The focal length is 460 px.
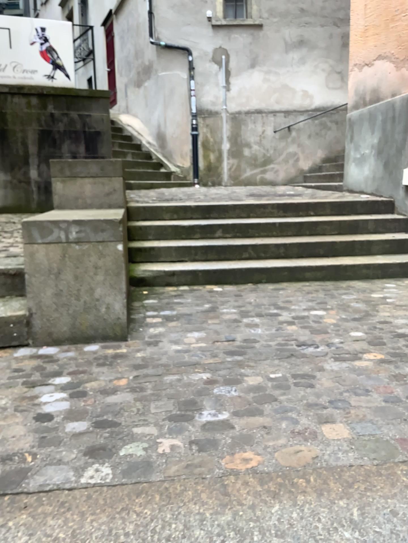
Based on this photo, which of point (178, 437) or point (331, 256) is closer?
point (178, 437)

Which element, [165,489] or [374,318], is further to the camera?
[374,318]

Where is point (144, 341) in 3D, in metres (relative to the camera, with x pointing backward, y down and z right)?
(-2.44, 0.41, -0.31)

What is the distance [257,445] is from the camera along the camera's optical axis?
1466 mm

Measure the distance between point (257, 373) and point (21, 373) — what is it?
1.05 meters

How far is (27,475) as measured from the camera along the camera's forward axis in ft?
4.41

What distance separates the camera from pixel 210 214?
14.8 feet

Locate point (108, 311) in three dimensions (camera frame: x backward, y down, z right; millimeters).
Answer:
(-2432, 246, -503)

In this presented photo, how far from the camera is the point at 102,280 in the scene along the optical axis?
2.39m

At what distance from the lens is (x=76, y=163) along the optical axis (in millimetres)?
3254

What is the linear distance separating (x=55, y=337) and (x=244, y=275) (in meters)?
1.84

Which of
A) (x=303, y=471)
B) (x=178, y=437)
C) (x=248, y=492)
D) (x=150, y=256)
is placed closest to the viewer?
(x=248, y=492)

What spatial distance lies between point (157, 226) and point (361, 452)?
3.13 meters

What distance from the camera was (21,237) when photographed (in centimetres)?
233

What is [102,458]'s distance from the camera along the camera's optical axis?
4.63 ft

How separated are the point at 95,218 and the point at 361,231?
2882mm

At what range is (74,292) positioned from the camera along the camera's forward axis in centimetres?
238

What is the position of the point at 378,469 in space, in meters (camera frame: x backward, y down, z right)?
(-1.35, 0.60, 0.52)

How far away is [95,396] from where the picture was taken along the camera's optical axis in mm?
1809

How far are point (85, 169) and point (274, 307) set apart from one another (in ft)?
5.35

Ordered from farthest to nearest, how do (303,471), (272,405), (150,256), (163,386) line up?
(150,256), (163,386), (272,405), (303,471)

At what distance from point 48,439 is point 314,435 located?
883 millimetres

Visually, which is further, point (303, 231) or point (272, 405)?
point (303, 231)
